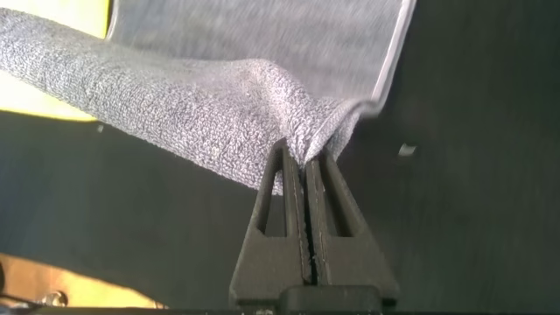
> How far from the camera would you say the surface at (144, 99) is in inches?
7.1 inches
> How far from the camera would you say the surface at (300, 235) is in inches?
3.4 inches
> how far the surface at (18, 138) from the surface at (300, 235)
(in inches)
20.8 inches
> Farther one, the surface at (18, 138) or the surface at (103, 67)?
The surface at (18, 138)
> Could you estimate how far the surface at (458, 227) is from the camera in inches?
8.4 inches
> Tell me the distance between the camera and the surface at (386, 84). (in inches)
9.1 inches
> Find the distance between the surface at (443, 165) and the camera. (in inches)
8.6 inches
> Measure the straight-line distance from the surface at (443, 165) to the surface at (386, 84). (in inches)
3.1 inches
